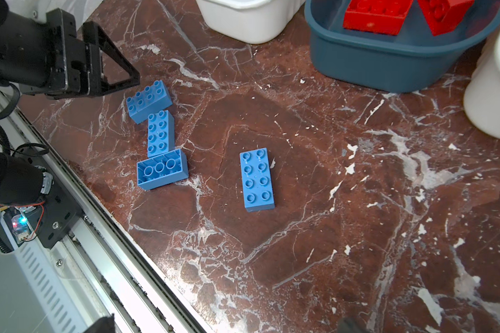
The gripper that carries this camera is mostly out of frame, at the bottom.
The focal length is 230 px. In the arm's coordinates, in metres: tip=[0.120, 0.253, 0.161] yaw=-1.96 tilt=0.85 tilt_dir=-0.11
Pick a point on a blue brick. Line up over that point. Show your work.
Blue brick: at (254, 159)
Going straight down, the gripper lands at: (263, 302)
Gap right in the image ≈ 0.002 m
Gap up in the image ≈ 0.143 m
Image right, in the arm's axes = (cos(yaw), sin(yaw)) = (cos(-1.96), sin(-1.96)) = (-0.379, -0.925)
Image up, in the arm's axes = (-sin(yaw), cos(yaw)) = (0.925, -0.379)
Move = gap right × image right + gap up × image up = 0.002 × (-0.379, -0.925) + 0.143 × (0.925, -0.379) = (0.132, -0.056) m
Goal = tip + move = (0.120, 0.253) + (0.132, -0.056) = (0.252, 0.197) m
Length of the move = √(0.132² + (-0.056)²) = 0.143 m
Already lined up (within 0.02 m)? 0.143 ≥ 0.02, so no
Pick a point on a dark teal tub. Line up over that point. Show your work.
Dark teal tub: at (401, 63)
Going straight down, the gripper lands at: (263, 302)
Gap right in the image ≈ 0.149 m
Gap up in the image ≈ 0.199 m
Image right, in the arm's axes = (cos(yaw), sin(yaw)) = (cos(-1.96), sin(-1.96)) = (-0.379, -0.925)
Image up, in the arm's axes = (-sin(yaw), cos(yaw)) = (0.925, -0.379)
Move = gap right × image right + gap up × image up = 0.149 × (-0.379, -0.925) + 0.199 × (0.925, -0.379) = (0.128, -0.213) m
Goal = tip + move = (0.120, 0.253) + (0.128, -0.213) = (0.248, 0.040) m
Length of the move = √(0.128² + (-0.213)²) = 0.249 m
Already lined up (within 0.02 m)? 0.249 ≥ 0.02, so no
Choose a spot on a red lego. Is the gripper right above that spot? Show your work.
Red lego: at (374, 15)
Going straight down, the gripper lands at: (263, 302)
Gap right in the image ≈ 0.151 m
Gap up in the image ≈ 0.291 m
Image right, in the arm's axes = (cos(yaw), sin(yaw)) = (cos(-1.96), sin(-1.96)) = (-0.379, -0.925)
Image up, in the arm's axes = (-sin(yaw), cos(yaw)) = (0.925, -0.379)
Move = gap right × image right + gap up × image up = 0.151 × (-0.379, -0.925) + 0.291 × (0.925, -0.379) = (0.212, -0.250) m
Goal = tip + move = (0.120, 0.253) + (0.212, -0.250) = (0.332, 0.003) m
Length of the move = √(0.212² + (-0.250)²) = 0.328 m
Lined up (within 0.02 m)? 0.328 ≥ 0.02, so no
